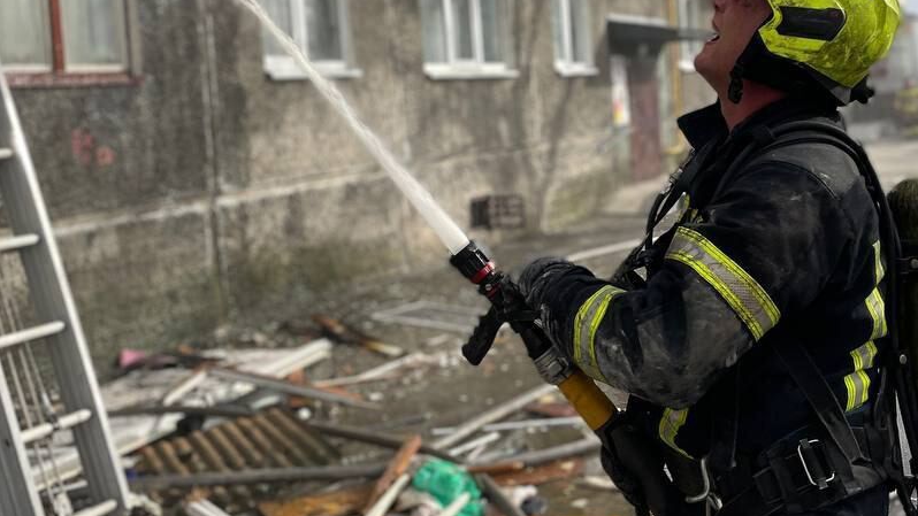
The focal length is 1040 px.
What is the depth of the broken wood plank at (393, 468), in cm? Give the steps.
Edges: (420, 435), (371, 501)
True size ≈ 37.4 cm
Size in pixels = √((420 - 371)² + (501 - 435)²) = 82 px
Distance = focal length · true size / size in pixels = 1040 · 37.4 / 82 = 474.3 cm
